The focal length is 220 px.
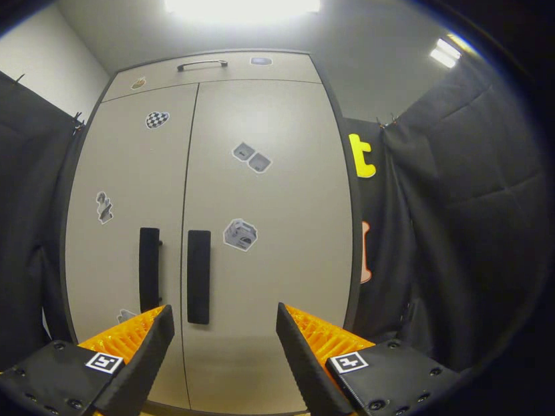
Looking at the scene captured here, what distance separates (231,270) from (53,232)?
2.312 ft

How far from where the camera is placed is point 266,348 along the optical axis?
9.86 inches

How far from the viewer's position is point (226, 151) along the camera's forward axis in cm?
31.3

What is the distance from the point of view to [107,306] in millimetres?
230

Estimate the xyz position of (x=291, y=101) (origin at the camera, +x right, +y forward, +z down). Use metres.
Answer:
(0.037, 0.350, -0.221)

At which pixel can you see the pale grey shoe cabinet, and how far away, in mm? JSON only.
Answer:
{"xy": [212, 206], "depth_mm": 291}

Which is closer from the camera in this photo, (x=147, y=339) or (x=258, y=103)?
(x=147, y=339)

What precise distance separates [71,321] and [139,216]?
305 mm

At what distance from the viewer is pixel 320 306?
274mm

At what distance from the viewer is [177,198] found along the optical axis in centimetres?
28.7

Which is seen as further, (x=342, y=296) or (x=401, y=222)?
(x=401, y=222)

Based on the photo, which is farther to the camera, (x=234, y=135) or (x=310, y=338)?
(x=234, y=135)

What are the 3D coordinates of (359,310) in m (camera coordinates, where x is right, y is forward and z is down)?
(0.373, 0.759, 0.465)

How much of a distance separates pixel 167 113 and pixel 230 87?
0.136 m

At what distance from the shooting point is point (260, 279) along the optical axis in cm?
27.5

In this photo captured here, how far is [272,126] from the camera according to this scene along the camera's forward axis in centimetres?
33.1

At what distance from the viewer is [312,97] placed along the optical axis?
0.357m

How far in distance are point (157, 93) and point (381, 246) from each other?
0.946 m
